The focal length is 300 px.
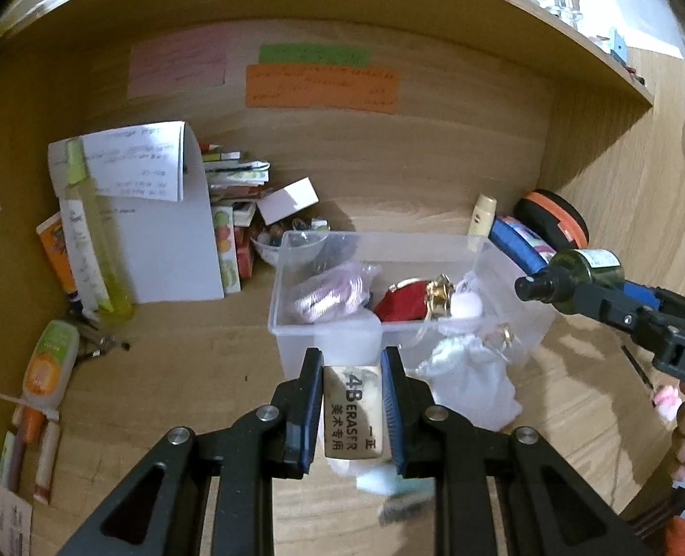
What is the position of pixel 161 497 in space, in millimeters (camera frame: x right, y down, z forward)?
(-41, 49, 44)

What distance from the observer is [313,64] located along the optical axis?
0.318 metres

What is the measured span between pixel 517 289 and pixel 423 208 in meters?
0.355

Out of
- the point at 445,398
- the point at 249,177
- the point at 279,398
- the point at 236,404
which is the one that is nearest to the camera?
the point at 279,398

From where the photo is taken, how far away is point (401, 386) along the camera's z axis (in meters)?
0.091

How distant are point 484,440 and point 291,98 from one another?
0.408 meters

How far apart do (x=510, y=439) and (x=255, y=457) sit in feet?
0.222

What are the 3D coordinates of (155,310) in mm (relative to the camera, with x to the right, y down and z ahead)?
(-227, 39, 310)

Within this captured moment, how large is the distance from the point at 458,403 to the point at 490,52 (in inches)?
18.75

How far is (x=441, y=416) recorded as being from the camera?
0.242 ft

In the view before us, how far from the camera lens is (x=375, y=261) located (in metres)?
0.363

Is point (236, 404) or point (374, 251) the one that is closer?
point (236, 404)

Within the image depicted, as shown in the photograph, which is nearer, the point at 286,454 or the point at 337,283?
the point at 286,454

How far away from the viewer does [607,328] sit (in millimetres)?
326

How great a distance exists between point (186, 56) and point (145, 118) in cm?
10.1

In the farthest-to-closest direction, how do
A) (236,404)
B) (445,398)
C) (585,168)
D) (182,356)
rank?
(585,168), (182,356), (236,404), (445,398)

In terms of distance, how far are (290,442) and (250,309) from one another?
274 millimetres

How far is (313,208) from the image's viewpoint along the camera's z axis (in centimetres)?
43.5

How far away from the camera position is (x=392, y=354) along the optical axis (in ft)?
0.364

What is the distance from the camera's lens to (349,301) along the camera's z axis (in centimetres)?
25.5

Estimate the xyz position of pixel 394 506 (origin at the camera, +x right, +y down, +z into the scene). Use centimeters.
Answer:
(3.1, 14.3, 14.4)

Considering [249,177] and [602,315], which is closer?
[602,315]

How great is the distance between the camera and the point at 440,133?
0.402 m
